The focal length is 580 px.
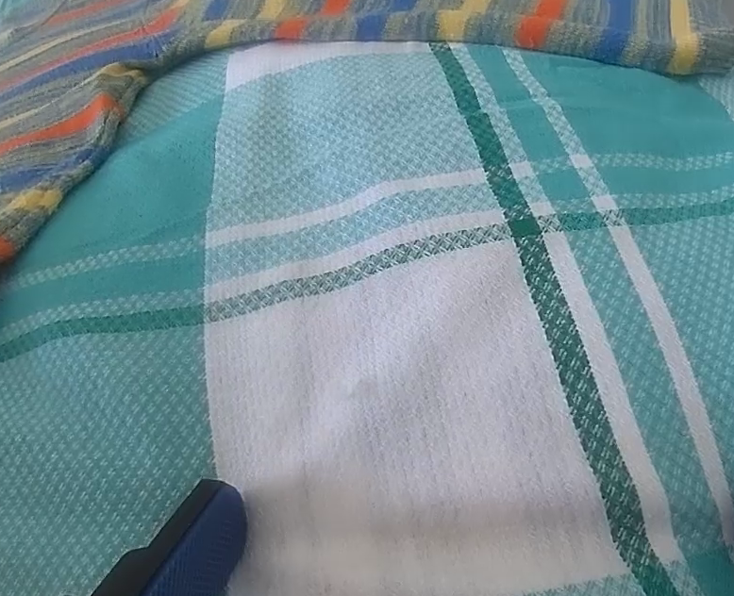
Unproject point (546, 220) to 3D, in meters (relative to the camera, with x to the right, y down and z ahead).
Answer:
(0.042, -0.018, 0.131)

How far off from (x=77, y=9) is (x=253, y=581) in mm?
368

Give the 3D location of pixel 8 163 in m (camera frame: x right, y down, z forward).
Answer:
(-0.148, -0.053, 0.199)

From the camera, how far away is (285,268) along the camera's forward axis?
0.439 ft

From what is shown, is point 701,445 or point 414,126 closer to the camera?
point 701,445

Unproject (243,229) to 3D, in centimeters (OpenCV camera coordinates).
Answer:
(-3.2, -1.7, 14.5)

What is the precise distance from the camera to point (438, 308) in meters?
0.119

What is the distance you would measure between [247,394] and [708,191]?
0.406ft

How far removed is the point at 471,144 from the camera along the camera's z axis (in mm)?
152

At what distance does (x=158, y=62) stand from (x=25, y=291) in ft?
0.400

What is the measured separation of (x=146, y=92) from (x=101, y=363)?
135 mm

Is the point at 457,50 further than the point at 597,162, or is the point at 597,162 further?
the point at 457,50

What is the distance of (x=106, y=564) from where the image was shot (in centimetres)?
9.4

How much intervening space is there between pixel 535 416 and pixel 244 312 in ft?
0.216

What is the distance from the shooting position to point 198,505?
0.091m

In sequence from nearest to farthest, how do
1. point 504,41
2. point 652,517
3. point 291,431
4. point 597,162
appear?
point 652,517 → point 291,431 → point 597,162 → point 504,41

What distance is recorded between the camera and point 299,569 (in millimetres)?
90

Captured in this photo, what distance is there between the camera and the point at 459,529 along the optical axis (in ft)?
0.293

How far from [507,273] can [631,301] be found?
0.027 m

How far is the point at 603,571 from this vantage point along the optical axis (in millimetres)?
80

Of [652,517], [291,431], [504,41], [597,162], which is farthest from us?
[504,41]

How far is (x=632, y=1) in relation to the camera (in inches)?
7.88
